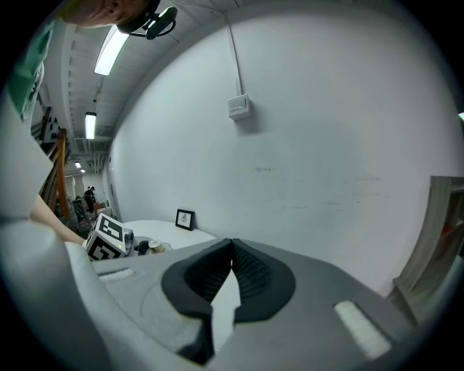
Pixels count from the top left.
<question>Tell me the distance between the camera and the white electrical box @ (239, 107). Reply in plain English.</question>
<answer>Its depth is about 38.3 cm.</answer>
